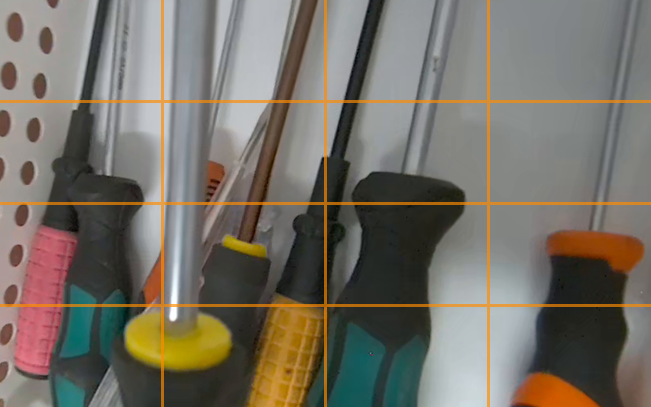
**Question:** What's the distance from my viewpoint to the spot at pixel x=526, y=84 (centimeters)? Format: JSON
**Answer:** {"estimate_cm": 17.9}

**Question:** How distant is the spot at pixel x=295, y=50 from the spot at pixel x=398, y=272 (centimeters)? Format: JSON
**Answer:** {"estimate_cm": 7.2}

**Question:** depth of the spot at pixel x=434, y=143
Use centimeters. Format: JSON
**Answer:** {"estimate_cm": 18.3}

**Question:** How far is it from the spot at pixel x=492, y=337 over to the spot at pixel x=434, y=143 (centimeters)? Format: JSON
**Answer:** {"estimate_cm": 5.6}

